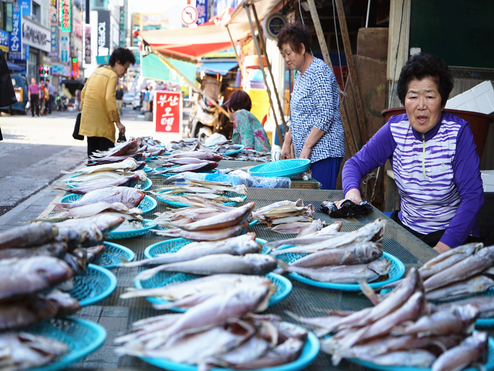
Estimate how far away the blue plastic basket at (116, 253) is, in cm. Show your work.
Edge pixels: (103, 244), (134, 255)
Real span ≈ 13.2 cm
Span in pixels = √((134 - 103)² + (255 - 244)²) = 33 px
Focal length ≈ 460 px
Depth = focal length · real span / span in pixels = 460 · 13.2 / 33 = 184.0 cm
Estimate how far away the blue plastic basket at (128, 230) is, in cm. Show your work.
Edge pixels: (109, 232), (156, 226)
Real span ≈ 21.7 cm
Span in pixels = √((156 - 109)² + (232 - 226)²) = 47 px
Depth = focal length · real span / span in pixels = 460 · 21.7 / 47 = 212.4 cm
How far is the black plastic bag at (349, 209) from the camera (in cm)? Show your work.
Edge pixels: (322, 210), (372, 207)
Real span ≈ 29.9 cm
Span in pixels = √((372 - 322)² + (210 - 207)²) = 50 px
Depth = focal length · real span / span in pixels = 460 · 29.9 / 50 = 275.1 cm
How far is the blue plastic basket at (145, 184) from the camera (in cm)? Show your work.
Edge pixels: (150, 178), (140, 189)
Real span ≈ 10.1 cm
Span in pixels = √((150 - 140)² + (189 - 178)²) = 15 px
Depth = focal length · real span / span in pixels = 460 · 10.1 / 15 = 309.7 cm
